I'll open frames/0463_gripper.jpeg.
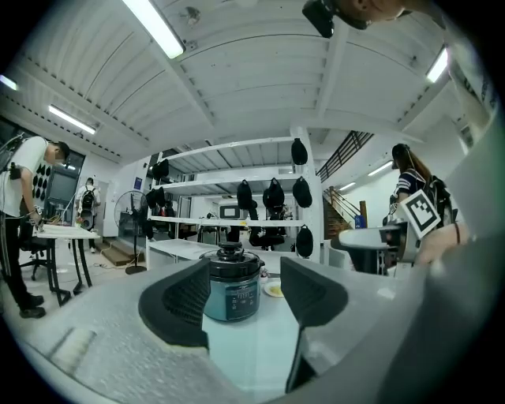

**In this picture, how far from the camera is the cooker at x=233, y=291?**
0.31 m

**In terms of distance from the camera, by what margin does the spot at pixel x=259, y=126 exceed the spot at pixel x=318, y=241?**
0.65 m

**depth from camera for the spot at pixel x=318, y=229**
1.32 m

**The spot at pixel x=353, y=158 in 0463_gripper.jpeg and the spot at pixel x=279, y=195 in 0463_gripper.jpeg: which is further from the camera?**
the spot at pixel x=353, y=158 in 0463_gripper.jpeg

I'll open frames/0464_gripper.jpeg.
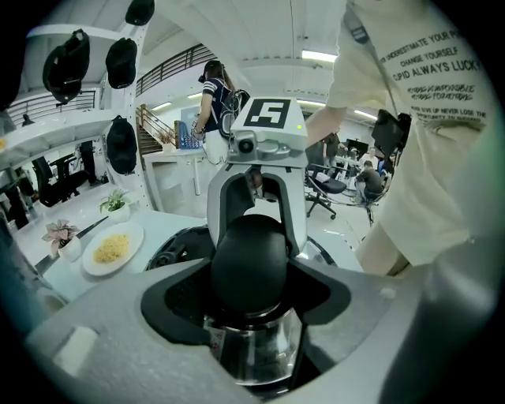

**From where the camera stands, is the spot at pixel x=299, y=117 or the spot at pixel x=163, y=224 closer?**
the spot at pixel x=299, y=117

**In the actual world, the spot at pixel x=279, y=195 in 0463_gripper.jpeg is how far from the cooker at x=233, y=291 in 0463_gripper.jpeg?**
0.79 m

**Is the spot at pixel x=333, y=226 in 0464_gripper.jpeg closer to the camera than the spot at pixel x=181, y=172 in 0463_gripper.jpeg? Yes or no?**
yes

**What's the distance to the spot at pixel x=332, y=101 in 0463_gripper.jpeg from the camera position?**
1.41 m

